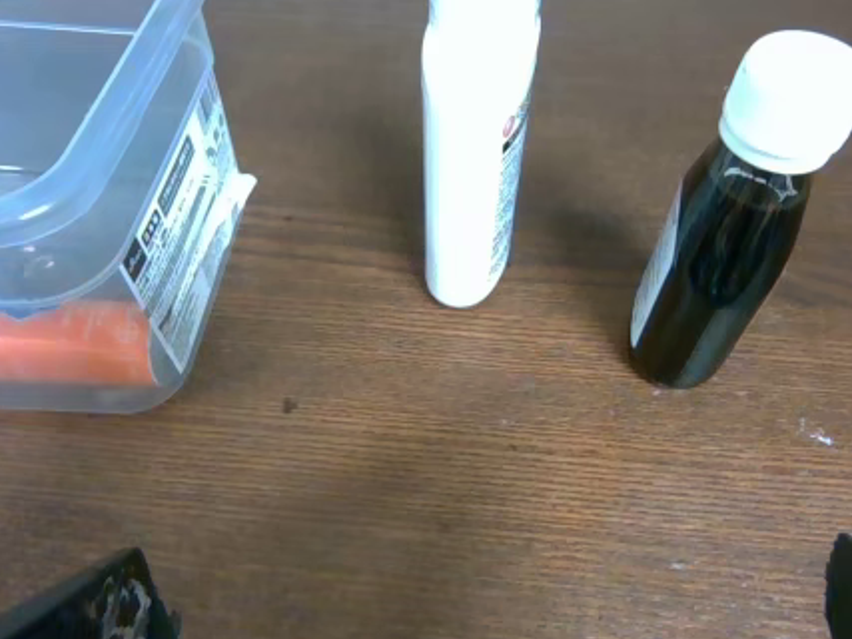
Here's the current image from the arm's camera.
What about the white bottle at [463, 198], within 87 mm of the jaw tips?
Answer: no
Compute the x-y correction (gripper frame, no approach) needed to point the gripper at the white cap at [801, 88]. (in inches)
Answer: right by 3.0 in, then up by 2.5 in
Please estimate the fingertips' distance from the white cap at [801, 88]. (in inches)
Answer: 5.3 in
